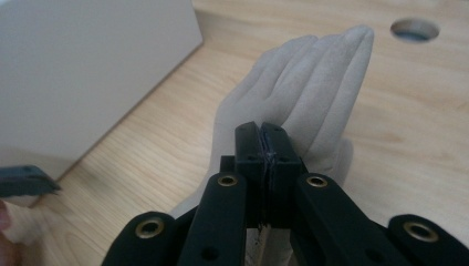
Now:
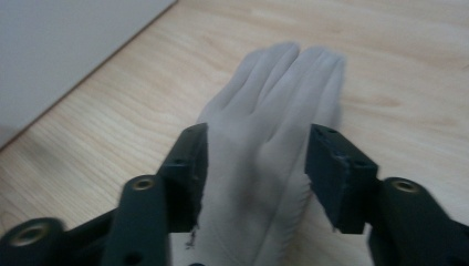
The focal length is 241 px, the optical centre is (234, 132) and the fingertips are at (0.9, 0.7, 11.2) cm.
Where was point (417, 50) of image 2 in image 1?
[416, 91]
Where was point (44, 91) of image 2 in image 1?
[96, 127]
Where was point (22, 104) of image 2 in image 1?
[79, 139]
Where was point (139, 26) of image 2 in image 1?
[172, 66]
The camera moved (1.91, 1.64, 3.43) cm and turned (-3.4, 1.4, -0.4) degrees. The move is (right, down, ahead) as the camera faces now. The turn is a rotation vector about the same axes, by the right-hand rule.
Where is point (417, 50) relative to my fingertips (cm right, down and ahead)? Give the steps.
Same point in image 1: (416, 91)
Lens distortion: small
Corrected for the turn = (416, 91) rotated by (3.4, -1.4, 0.4) degrees = (409, 78)
Disparity in y = 78 - 50 = 28 px
Pixels from centre = 78 - 132 = -54 px
Depth = (focal length * move down - pixels from centre * move ahead) / disparity = (241 * 1.64 - (-54) * 3.43) / 28 = (395.24 - (-185.22)) / 28 = 580.46 / 28 = 20.7 cm
Right of the camera ≈ 15.9 cm
Down from the camera ≈ -7.1 cm
Offset = (right, down, depth) - fingertips = (15.9, -7.1, 20.7) - (0.9, 0.7, 11.2) = (15.0, -7.8, 9.5) cm
Between the fingers? no
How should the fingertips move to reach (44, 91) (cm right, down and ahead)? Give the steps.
Same point in image 1: (96, 127)
Lens distortion: small
Corrected for the turn = (96, 127) rotated by (3.4, -1.4, 0.4) degrees = (88, 111)
Disparity in x = 88 - 44 = 44 px
Pixels from centre = 88 - 234 = -146 px
Depth = (focal length * move right - pixels from centre * move ahead) / disparity = (241 * 1.91 - (-146) * 3.43) / 44 = (460.31 - (-500.78)) / 44 = 961.09 / 44 = 21.8 cm
Right of the camera = (x - centre x) * depth / focal length = (44 - 234) * 21.8 / 241 = -17.2 cm
Down from the camera = (y - centre y) * depth / focal length = (91 - 132) * 21.8 / 241 = -3.7 cm
Offset = (right, down, depth) - fingertips = (-17.2, -3.7, 21.8) - (0.9, 0.7, 11.2) = (-18.1, -4.4, 10.6) cm
Between the fingers? no
